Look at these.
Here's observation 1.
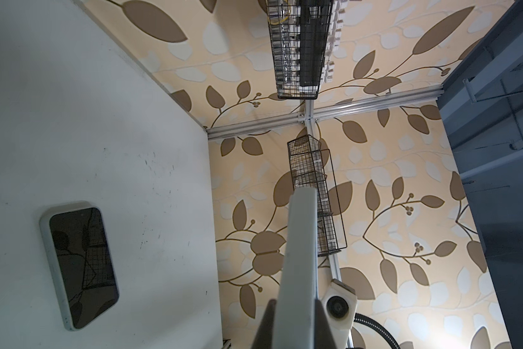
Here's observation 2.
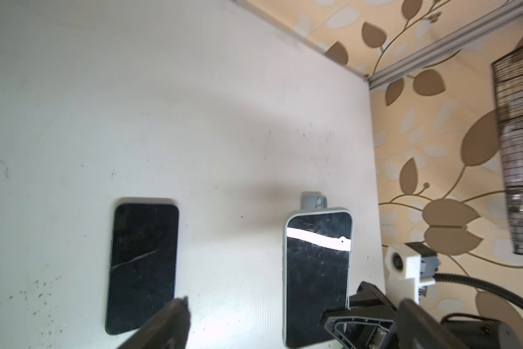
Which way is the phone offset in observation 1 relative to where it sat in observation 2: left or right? Left.
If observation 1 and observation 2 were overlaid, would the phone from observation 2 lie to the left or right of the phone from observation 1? Right.
